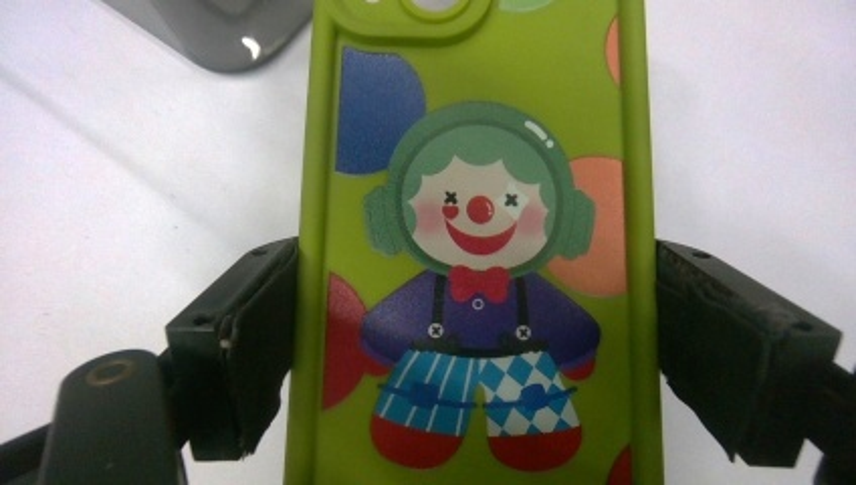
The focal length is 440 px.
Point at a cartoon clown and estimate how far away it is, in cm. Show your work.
Position in the image: (479, 334)
Endpoints: (479, 416), (484, 103)
Apparent span = sqrt((484 - 479)^2 + (416 - 103)^2) = 313 px
Real span: about 5.9 cm
Distance = focal length * real span / apparent span = 440 * 5.9 / 313 = 8.3 cm
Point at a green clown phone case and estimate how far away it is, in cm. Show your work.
Position in the image: (473, 374)
Endpoints: (301, 242), (653, 242)
Apparent span = 653 - 301 = 352 px
Real span: about 6.6 cm
Distance = focal length * real span / apparent span = 440 * 6.6 / 352 = 8.2 cm
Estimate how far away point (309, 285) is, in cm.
8.3
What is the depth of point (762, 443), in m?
0.061
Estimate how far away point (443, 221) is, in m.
0.083
